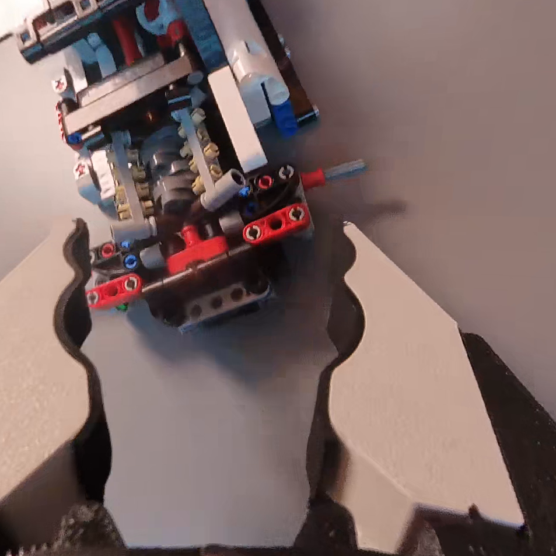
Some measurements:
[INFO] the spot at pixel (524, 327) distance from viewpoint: 168mm
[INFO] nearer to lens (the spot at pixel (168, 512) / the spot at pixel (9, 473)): The spot at pixel (9, 473)
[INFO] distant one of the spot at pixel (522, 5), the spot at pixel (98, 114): The spot at pixel (522, 5)
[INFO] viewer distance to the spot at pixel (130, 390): 183mm
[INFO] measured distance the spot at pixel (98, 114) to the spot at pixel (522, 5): 168mm
